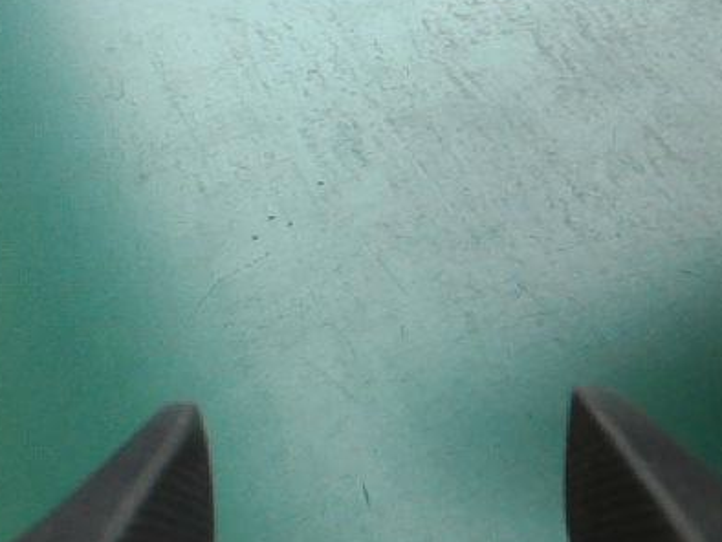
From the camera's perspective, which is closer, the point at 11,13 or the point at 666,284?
the point at 666,284

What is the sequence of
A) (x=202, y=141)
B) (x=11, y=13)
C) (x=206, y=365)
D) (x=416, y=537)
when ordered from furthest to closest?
(x=11, y=13), (x=202, y=141), (x=206, y=365), (x=416, y=537)

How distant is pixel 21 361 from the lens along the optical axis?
1.261 ft

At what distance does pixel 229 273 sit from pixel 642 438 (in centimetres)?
31.2

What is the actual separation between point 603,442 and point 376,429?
0.236 m

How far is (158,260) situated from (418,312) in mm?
126

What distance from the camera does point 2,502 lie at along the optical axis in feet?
1.111

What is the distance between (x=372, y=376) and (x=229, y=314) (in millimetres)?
72

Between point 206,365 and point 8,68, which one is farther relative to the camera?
point 8,68

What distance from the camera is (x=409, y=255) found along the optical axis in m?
0.389

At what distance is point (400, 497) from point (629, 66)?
0.852 ft

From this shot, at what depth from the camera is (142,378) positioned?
0.368m

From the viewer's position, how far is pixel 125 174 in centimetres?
46.0

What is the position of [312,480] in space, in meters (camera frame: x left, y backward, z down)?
(0.017, -0.324, 0.074)

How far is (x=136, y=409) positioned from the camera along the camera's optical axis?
0.357 meters

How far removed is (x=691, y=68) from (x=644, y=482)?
398 mm

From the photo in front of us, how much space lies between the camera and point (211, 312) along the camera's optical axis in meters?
0.386

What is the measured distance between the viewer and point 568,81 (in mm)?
455

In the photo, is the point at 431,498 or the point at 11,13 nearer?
the point at 431,498

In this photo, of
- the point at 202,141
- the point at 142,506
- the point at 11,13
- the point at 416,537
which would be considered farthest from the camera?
the point at 11,13

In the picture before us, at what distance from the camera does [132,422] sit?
1.160 feet

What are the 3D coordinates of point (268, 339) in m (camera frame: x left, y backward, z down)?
(0.038, -0.370, 0.028)

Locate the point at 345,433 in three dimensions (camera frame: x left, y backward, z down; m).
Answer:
(0.006, -0.334, 0.059)
